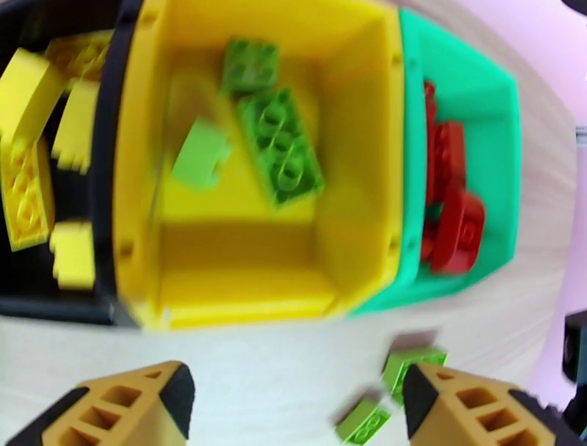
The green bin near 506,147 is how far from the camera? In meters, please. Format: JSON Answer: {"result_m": 0.177}
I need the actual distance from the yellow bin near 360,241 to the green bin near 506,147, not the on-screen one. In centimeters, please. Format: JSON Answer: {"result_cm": 13.9}
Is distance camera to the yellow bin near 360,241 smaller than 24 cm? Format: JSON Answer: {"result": true}
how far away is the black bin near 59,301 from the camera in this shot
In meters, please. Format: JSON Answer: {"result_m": 0.118}
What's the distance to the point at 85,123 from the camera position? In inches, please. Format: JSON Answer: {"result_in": 4.7}
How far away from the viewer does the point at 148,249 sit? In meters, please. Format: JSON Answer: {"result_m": 0.118}
